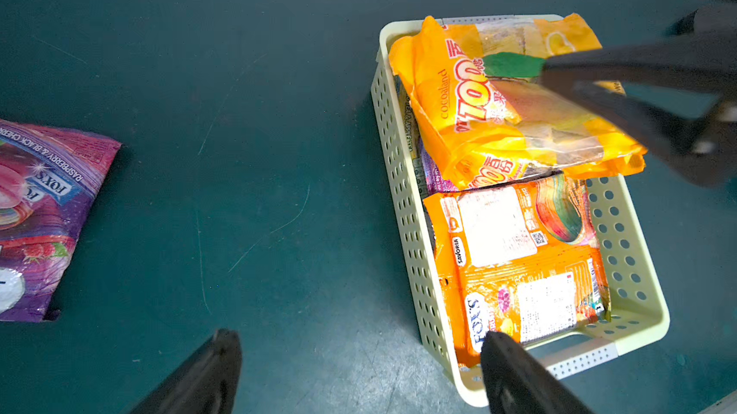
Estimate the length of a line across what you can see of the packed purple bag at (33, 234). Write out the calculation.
Real size ~ 14.9 cm
Edge pixels: (31, 321), (36, 126)
Size in the image = sqrt((36 - 31)**2 + (321 - 126)**2) = 195 px
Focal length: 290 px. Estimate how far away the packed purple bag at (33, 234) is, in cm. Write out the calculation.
Distance from the camera = focal length * real size / size in the image = 290 * 14.9 / 195 = 22.2 cm
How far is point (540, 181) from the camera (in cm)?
27.9
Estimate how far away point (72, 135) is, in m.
0.26
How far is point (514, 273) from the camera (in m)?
0.25
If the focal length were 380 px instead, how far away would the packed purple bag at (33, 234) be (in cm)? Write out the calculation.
Distance from the camera = focal length * real size / size in the image = 380 * 14.9 / 195 = 29.0 cm
